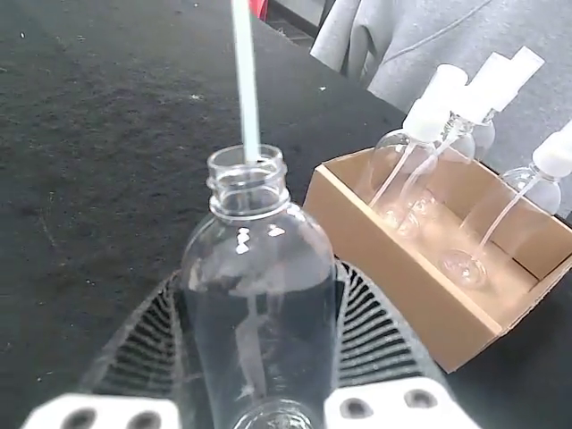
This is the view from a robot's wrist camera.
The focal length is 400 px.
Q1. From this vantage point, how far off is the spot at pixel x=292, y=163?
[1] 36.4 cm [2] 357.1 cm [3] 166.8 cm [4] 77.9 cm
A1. 1

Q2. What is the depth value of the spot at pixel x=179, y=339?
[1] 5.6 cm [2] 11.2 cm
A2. 2

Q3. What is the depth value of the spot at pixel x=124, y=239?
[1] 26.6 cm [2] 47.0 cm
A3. 1

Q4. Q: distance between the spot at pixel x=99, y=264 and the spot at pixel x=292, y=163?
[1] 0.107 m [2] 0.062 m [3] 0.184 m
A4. 3

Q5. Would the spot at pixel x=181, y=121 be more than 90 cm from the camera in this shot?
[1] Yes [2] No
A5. 2

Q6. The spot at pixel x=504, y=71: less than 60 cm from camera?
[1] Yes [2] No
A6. 1

